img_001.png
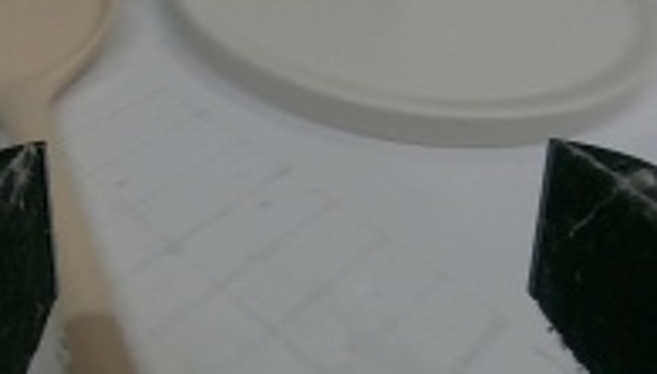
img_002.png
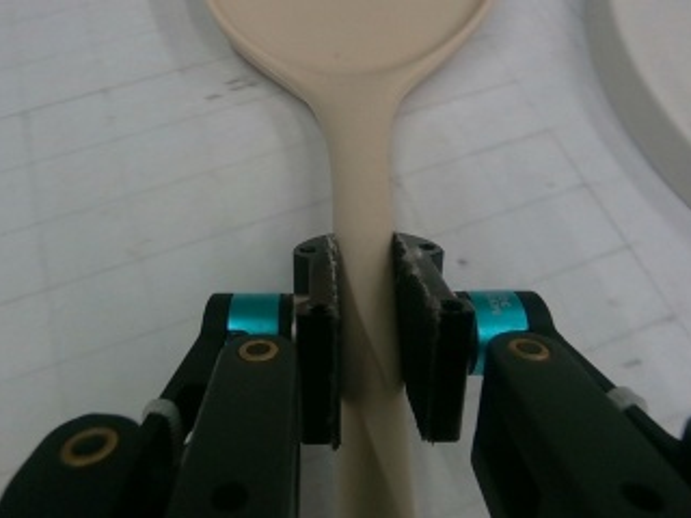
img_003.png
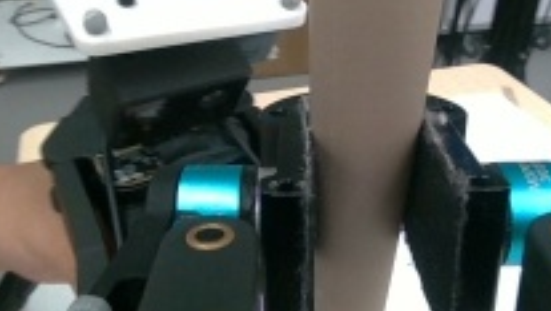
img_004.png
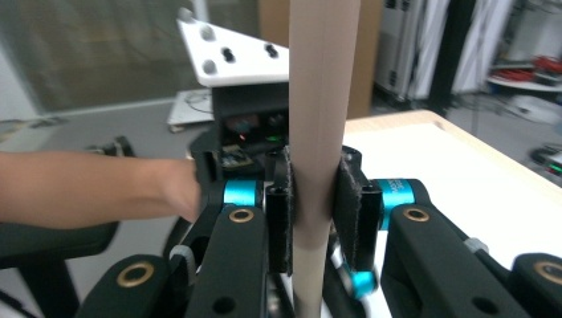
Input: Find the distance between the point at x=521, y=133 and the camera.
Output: 1898 mm
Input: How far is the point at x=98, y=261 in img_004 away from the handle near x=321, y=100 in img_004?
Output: 1493 mm
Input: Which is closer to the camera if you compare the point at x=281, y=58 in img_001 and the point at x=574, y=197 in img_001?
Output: The point at x=574, y=197 in img_001
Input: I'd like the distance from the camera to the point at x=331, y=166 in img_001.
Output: 238 mm
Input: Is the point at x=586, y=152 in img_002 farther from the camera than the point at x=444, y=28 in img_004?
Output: No
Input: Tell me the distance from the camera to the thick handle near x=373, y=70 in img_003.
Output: 82 mm
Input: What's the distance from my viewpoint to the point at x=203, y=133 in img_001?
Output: 242 mm
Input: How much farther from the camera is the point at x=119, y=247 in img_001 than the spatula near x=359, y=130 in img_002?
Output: 86 mm
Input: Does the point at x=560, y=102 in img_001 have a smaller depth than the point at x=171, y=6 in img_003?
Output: No
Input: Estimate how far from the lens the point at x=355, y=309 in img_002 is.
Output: 93 mm
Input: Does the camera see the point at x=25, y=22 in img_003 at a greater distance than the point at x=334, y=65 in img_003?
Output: Yes
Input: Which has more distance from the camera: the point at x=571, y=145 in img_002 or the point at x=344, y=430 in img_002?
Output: The point at x=571, y=145 in img_002
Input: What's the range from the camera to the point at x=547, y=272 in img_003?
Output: 66 mm
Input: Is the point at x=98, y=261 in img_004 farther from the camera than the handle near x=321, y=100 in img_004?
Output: Yes
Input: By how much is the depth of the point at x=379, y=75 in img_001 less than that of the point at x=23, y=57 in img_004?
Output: 2131 mm
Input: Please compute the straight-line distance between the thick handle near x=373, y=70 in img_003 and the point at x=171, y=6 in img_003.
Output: 102 mm
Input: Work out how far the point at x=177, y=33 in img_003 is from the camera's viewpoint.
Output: 164 mm
